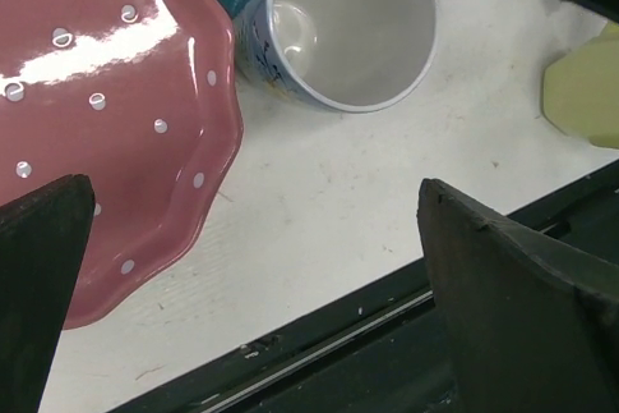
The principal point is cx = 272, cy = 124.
Give the vector from the gripper fingertips to the mug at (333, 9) in inches, in the camera frame with x right, y down, z forward.
(1.6, -3.2, 6.3)
